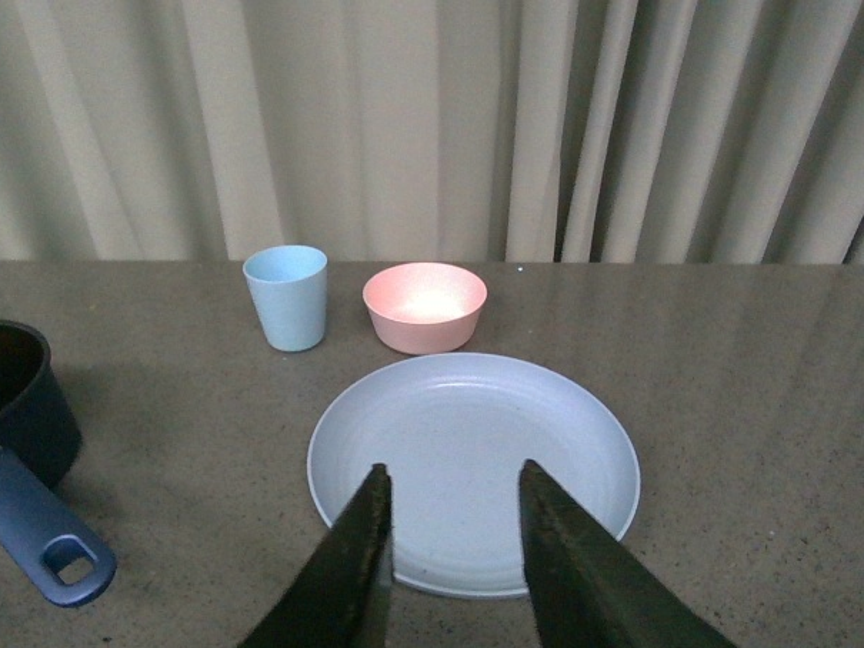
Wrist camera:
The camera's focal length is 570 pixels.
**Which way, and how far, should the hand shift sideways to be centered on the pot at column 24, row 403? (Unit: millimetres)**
263 mm left

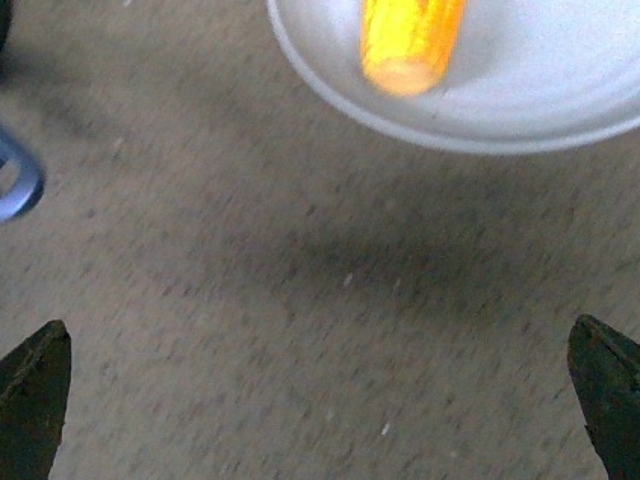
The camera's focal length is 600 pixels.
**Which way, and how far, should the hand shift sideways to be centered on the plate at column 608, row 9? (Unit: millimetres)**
145 mm right

